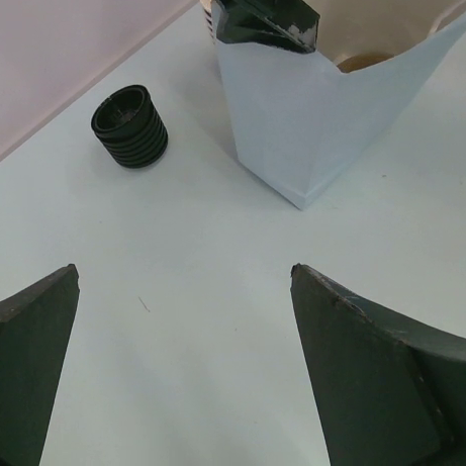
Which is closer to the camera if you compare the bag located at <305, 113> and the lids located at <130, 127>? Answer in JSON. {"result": "bag"}
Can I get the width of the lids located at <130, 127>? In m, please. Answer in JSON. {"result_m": 0.087}
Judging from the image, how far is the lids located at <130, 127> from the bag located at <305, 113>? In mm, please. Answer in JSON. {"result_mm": 256}
